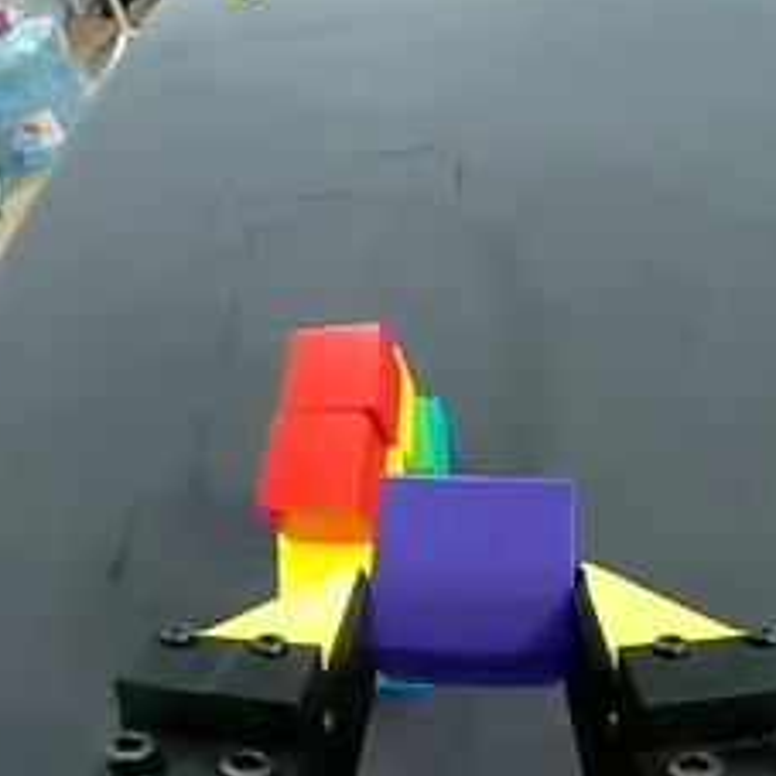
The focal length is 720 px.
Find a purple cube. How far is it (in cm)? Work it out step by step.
Pixel: (470, 569)
Opposite edges: (370, 581), (576, 581)
Size in the image = 576 - 370 = 206 px
Physical size ≈ 3.1 cm
Distance = focal length · physical size / size in the image = 720 · 3.1 / 206 = 10.8 cm
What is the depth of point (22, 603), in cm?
29.5
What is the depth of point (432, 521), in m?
0.11
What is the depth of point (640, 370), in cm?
33.9
